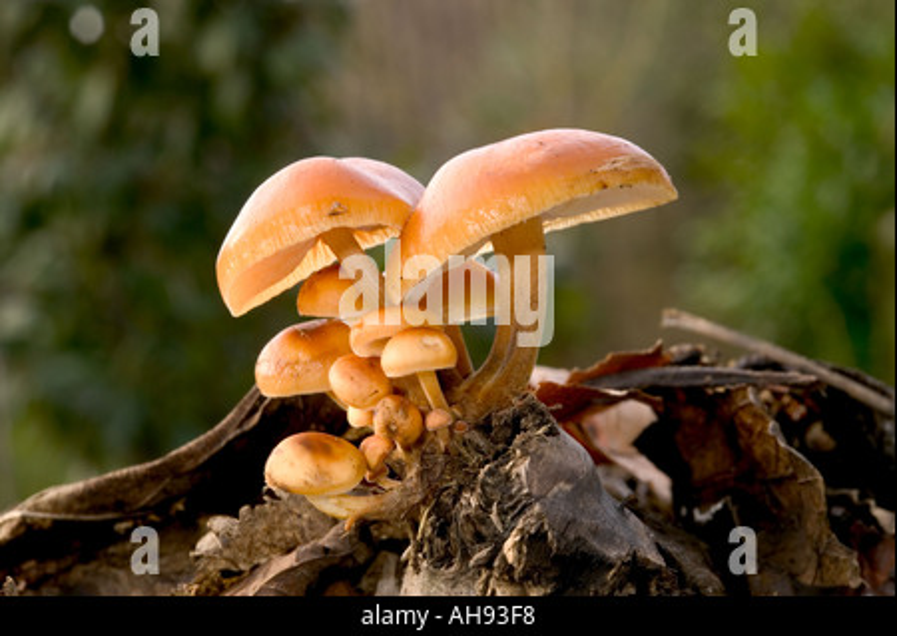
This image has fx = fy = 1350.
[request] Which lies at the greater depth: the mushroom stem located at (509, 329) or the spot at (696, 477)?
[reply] spot at (696, 477)
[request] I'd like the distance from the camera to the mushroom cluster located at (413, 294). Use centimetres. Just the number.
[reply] 21.0
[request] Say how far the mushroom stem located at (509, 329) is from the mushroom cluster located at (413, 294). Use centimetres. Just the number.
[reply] 2.1
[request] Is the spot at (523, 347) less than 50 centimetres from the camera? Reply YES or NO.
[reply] YES
